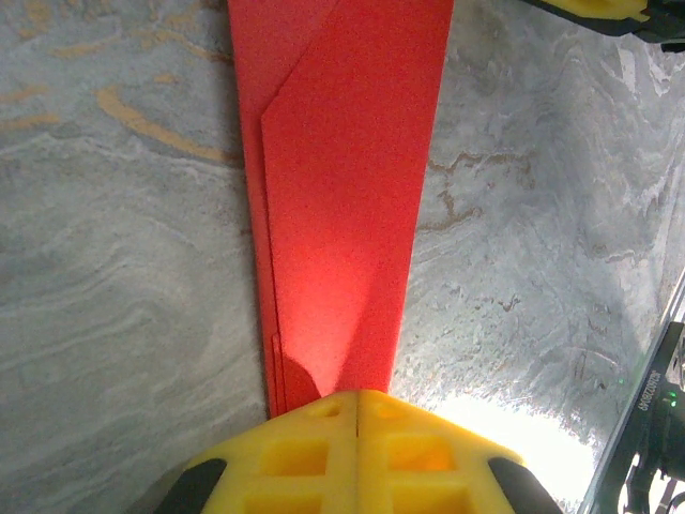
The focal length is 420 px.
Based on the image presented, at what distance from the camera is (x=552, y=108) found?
162 mm

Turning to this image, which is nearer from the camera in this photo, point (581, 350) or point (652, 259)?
point (581, 350)

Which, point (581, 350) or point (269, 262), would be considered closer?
point (269, 262)

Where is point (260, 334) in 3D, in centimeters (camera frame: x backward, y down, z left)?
(-8.0, 1.5, 1.7)

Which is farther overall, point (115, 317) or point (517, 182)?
point (517, 182)

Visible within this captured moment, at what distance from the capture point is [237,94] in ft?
0.239

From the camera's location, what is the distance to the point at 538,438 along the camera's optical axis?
0.178m

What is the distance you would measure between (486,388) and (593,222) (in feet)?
0.376

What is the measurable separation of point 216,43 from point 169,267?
38 mm

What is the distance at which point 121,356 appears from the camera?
63 millimetres

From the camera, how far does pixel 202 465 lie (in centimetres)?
6.2

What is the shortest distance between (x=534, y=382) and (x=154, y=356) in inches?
6.00

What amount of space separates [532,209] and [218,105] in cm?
12.5

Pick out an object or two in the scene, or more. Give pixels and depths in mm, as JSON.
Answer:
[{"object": "paper", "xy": [343, 193], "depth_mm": 86}]

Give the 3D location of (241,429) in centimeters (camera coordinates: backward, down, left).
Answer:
(-7.8, 3.2, 2.0)

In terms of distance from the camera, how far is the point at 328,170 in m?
0.083

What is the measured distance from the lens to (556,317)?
0.590 ft

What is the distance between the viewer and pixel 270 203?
76mm
